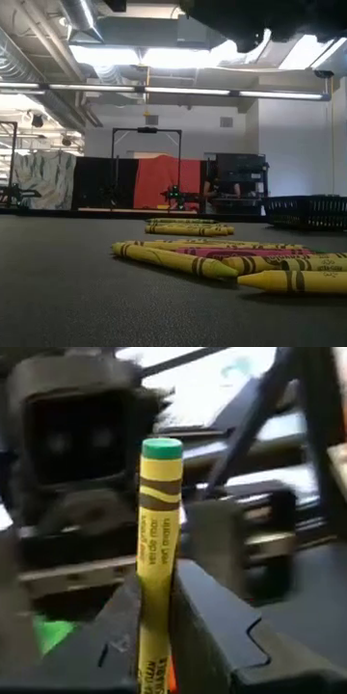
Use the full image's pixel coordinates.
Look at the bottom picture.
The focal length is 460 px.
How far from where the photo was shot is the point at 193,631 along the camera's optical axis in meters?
0.09

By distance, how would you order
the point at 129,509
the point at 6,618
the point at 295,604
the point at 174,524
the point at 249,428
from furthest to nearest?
the point at 249,428, the point at 295,604, the point at 129,509, the point at 6,618, the point at 174,524

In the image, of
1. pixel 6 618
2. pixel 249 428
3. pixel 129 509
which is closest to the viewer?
pixel 6 618

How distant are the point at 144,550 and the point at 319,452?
50.1 cm

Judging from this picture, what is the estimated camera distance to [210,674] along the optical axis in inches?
2.95

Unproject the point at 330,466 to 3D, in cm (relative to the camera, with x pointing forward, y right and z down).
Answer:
(56.9, 17.7, -6.3)

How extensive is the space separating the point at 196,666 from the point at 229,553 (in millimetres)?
94

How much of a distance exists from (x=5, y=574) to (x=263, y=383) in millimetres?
452

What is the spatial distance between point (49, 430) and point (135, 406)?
3.3cm

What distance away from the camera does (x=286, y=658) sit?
0.233 ft

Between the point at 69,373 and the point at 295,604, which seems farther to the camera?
the point at 295,604

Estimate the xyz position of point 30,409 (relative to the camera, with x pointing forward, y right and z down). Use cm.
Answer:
(15.2, -4.9, -3.8)

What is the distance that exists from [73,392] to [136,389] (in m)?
0.03

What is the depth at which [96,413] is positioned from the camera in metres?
0.17

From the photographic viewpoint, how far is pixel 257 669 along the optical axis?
6.7cm

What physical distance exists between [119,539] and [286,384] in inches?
16.44

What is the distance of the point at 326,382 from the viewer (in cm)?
53.2

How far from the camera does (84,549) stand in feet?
0.56

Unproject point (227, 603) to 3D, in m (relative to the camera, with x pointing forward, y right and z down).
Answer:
(0.087, 0.009, 0.015)

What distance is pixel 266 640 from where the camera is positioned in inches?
2.96

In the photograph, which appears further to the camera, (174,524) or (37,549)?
(37,549)

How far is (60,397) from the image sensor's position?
15.1 centimetres

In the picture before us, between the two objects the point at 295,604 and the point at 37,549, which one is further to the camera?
the point at 295,604
